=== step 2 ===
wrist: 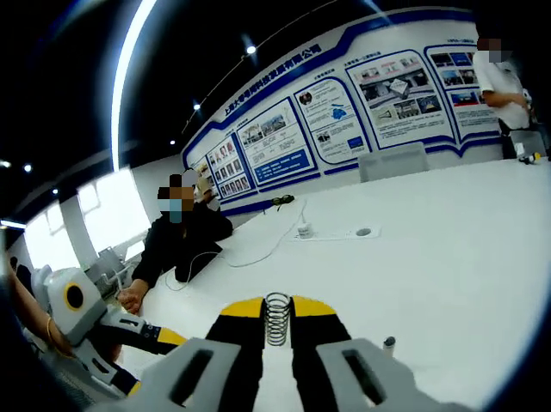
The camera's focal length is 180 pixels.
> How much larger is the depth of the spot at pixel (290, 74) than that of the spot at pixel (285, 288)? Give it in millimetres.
1545 mm.
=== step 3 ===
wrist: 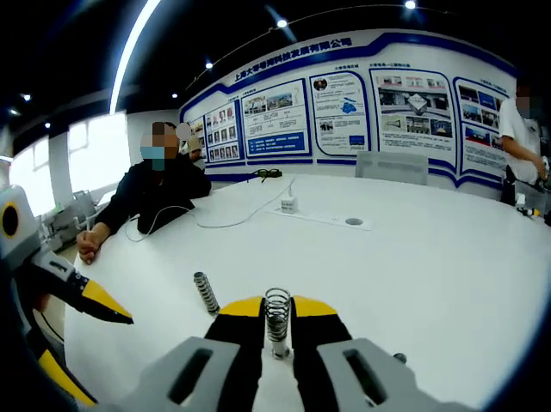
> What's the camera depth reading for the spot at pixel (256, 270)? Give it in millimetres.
263 mm.
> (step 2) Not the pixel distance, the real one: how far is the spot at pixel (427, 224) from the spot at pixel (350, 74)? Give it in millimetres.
2015 mm.
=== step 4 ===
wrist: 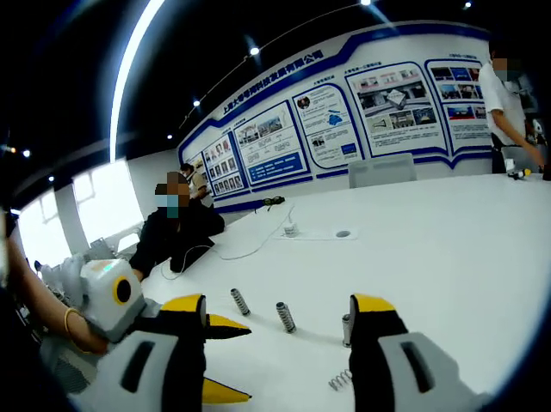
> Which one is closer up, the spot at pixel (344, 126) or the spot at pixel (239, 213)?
The spot at pixel (344, 126).
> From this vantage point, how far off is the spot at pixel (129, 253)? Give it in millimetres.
1468 mm.
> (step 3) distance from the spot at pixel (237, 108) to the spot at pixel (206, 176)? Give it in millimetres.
1760 mm.
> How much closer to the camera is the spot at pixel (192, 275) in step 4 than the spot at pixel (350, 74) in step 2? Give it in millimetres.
981 mm.
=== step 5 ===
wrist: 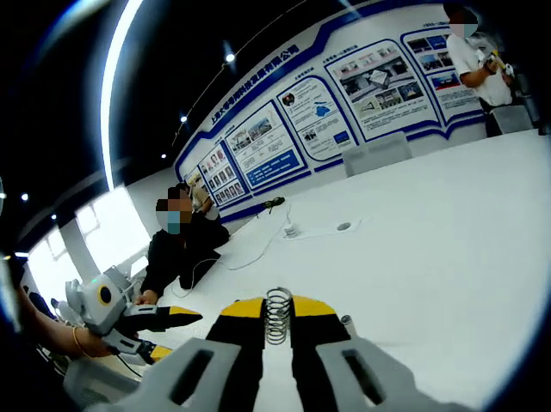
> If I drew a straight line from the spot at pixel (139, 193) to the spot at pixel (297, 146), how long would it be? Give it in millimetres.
4119 mm.
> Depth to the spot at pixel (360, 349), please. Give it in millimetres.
48 mm.
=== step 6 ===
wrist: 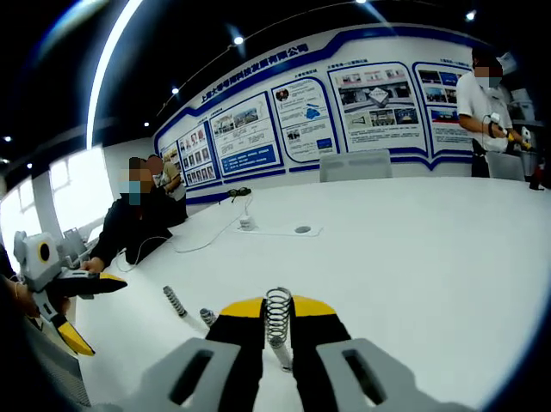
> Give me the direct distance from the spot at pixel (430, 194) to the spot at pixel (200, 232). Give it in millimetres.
841 mm.
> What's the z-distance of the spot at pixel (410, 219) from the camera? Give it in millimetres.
357 mm.
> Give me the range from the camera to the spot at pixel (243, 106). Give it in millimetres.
2256 mm.
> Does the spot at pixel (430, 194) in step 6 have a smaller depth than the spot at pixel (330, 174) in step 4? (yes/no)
Yes.
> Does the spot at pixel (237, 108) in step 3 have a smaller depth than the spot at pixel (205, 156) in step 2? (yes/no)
Yes.
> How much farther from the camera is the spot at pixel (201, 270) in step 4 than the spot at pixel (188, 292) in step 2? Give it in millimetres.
83 mm.
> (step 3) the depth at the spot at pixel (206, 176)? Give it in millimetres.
3796 mm.
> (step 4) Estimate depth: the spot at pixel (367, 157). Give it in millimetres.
1847 mm.
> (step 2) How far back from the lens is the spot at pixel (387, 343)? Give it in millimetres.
102 mm.
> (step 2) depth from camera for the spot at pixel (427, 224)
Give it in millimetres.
319 mm.
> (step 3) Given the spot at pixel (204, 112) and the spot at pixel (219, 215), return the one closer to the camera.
The spot at pixel (219, 215).
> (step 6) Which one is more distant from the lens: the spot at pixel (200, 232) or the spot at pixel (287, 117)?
The spot at pixel (287, 117).
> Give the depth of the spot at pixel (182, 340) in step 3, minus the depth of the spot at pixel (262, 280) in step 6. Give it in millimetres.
-157 mm.
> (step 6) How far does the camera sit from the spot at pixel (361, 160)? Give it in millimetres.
884 mm.
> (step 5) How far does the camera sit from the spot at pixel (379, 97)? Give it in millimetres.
1426 mm.
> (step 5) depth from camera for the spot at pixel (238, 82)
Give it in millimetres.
2199 mm.
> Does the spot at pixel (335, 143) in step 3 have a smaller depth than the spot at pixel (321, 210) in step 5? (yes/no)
No.
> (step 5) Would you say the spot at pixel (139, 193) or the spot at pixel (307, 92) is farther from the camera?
The spot at pixel (139, 193).
